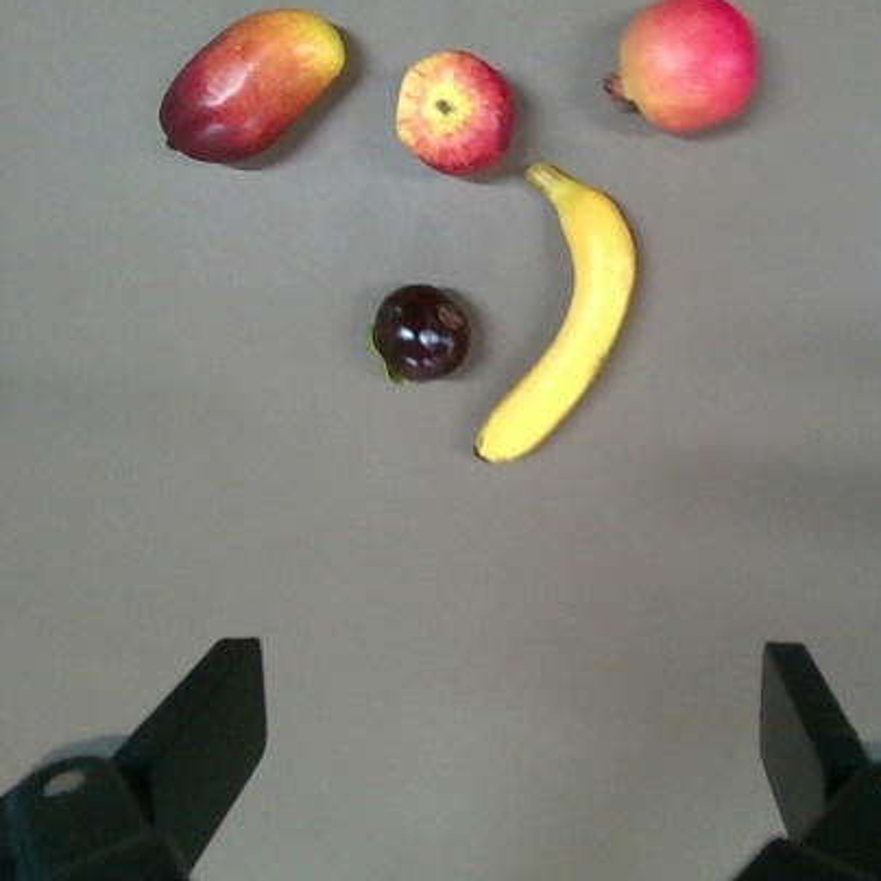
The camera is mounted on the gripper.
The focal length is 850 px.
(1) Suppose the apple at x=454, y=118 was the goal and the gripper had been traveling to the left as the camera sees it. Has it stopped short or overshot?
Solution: stopped short
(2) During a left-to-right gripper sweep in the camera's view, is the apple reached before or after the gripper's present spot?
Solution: before
